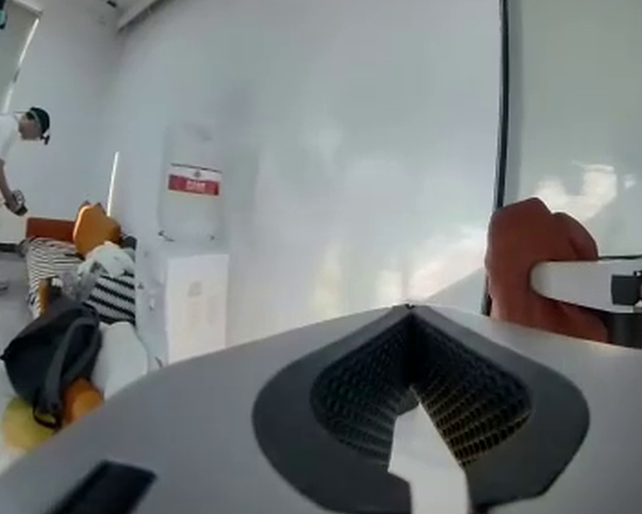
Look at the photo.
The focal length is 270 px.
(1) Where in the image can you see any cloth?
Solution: 524,253
